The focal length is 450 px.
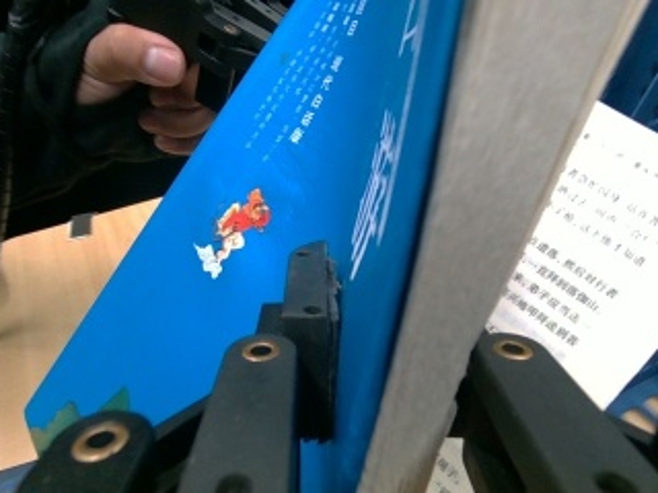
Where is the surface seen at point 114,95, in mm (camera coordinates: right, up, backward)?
(-113, 79, -232)

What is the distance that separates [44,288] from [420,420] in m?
0.443

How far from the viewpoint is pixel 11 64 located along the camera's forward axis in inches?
8.92

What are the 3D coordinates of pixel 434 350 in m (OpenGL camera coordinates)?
(0.015, -0.015, -0.063)

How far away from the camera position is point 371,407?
0.067 m

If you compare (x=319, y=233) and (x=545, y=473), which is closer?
(x=545, y=473)

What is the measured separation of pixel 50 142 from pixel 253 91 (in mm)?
162

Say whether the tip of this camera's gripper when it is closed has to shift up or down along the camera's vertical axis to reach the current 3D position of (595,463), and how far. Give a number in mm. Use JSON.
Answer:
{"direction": "down", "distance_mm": 18}

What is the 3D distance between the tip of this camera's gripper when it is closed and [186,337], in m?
0.079

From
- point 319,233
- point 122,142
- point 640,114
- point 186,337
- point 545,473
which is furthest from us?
point 640,114

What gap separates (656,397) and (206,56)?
36.5 cm

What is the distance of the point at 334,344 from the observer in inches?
3.06

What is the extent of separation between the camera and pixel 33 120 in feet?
0.825

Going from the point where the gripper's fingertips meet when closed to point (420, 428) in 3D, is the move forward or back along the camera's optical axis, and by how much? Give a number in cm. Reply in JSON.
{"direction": "back", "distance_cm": 4.2}

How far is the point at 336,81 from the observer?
5.71 inches

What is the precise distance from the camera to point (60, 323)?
1.241 ft

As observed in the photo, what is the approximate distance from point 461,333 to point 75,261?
0.467 m

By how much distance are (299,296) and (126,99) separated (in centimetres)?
20.6

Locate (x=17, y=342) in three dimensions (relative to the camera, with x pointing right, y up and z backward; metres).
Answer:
(-0.256, -0.079, -0.362)

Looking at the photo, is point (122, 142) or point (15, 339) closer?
point (122, 142)

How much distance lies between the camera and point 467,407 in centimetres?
7.3

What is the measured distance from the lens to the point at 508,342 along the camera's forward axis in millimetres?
74

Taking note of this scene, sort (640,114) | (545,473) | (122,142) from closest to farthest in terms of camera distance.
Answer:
1. (545,473)
2. (122,142)
3. (640,114)

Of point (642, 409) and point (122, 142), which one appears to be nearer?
point (122, 142)

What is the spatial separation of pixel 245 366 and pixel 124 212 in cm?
50.6

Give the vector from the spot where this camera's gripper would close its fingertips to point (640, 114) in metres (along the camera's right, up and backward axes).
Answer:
(0.197, 0.094, -0.181)

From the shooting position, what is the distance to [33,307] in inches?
15.47
